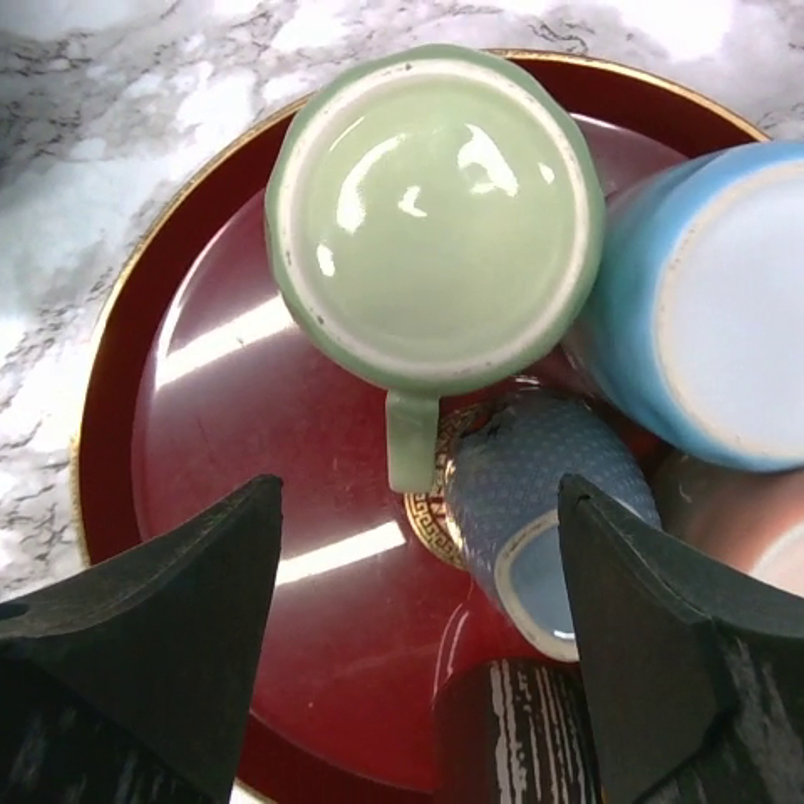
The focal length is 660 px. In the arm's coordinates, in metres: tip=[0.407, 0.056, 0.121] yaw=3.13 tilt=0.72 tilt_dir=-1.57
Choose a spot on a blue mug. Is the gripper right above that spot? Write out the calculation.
Blue mug: pixel (762, 322)
Where the gripper would land: (423, 455)
Error right in the image ≈ 0.082 m
Error up in the image ≈ 0.037 m
Image right, in the arm's axes = (cos(yaw), sin(yaw)) = (cos(3.13), sin(3.13)) = (-1.000, 0.012)
Image up, in the arm's axes = (-sin(yaw), cos(yaw)) = (-0.012, -1.000)
Move = error right × image right + error up × image up = 0.082 × (-1.000, 0.012) + 0.037 × (-0.012, -1.000) = (-0.082, -0.036) m
Goal = tip + move = (0.407, 0.056) + (-0.082, -0.036) = (0.325, 0.020) m
Distance to move = √((-0.082)² + (-0.036)²) = 0.090 m
Lined up (within 0.02 m)? 0.090 ≥ 0.02, so no
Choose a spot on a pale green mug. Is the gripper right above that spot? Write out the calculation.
Pale green mug: pixel (434, 201)
Where the gripper would land: (423, 455)
Error right in the image ≈ 0.004 m
Error up in the image ≈ 0.065 m
Image right, in the arm's axes = (cos(yaw), sin(yaw)) = (cos(3.13), sin(3.13)) = (-1.000, 0.012)
Image up, in the arm's axes = (-sin(yaw), cos(yaw)) = (-0.012, -1.000)
Move = error right × image right + error up × image up = 0.004 × (-1.000, 0.012) + 0.065 × (-0.012, -1.000) = (-0.005, -0.065) m
Goal = tip + move = (0.407, 0.056) + (-0.005, -0.065) = (0.402, -0.009) m
Distance to move = √((-0.005)² + (-0.065)²) = 0.065 m
Lined up (within 0.02 m)? 0.065 ≥ 0.02, so no
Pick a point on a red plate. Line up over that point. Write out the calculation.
Red plate: pixel (211, 394)
Where the gripper would land: (423, 455)
Error right in the image ≈ -0.081 m
Error up in the image ≈ 0.009 m
Image right, in the arm's axes = (cos(yaw), sin(yaw)) = (cos(3.13), sin(3.13)) = (-1.000, 0.012)
Image up, in the arm's axes = (-sin(yaw), cos(yaw)) = (-0.012, -1.000)
Move = error right × image right + error up × image up = -0.081 × (-1.000, 0.012) + 0.009 × (-0.012, -1.000) = (0.081, -0.010) m
Goal = tip + move = (0.407, 0.056) + (0.081, -0.010) = (0.488, 0.046) m
Distance to move = √(0.081² + (-0.010)²) = 0.082 m
Lined up before the move (within 0.02 m)? 0.082 ≥ 0.02, so no
